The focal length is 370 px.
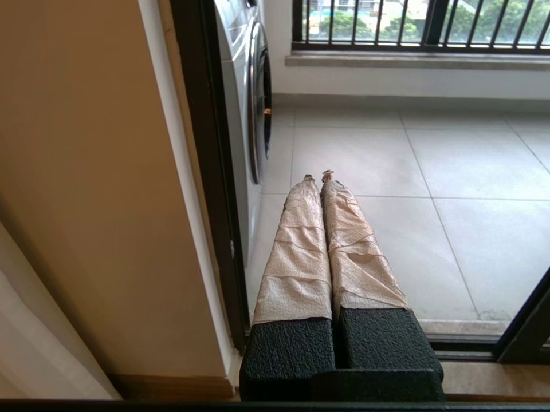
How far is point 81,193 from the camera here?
1.858 feet

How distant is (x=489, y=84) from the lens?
79.39 inches

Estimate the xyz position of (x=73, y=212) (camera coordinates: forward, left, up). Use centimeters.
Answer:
(59.3, 31.7, -1.0)

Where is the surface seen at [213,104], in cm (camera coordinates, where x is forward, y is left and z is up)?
(55.4, 8.9, 15.1)

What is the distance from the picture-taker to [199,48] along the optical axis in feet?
1.633

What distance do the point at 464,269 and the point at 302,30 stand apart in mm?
1570

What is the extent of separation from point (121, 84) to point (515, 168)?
71.59 inches

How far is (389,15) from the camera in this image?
2.024m

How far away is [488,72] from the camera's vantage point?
197.6 centimetres

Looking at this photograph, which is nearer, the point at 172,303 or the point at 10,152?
the point at 10,152

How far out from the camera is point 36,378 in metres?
0.629

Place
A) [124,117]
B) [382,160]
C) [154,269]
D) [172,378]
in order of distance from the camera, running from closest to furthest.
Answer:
[124,117], [154,269], [172,378], [382,160]

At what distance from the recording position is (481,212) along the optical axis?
1519 mm

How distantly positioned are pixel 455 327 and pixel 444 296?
5.09 inches

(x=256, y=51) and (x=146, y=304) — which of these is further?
(x=256, y=51)

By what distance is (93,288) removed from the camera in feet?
2.347

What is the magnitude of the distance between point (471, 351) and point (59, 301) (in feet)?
3.398

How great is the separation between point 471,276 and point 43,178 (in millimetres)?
1307

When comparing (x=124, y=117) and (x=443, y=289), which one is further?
(x=443, y=289)

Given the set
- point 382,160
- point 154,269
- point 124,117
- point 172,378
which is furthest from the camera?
point 382,160

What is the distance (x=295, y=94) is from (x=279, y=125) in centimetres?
21.3

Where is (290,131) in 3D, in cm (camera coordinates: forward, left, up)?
(212.1, -9.4, 42.7)

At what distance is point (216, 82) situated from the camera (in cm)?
54.3
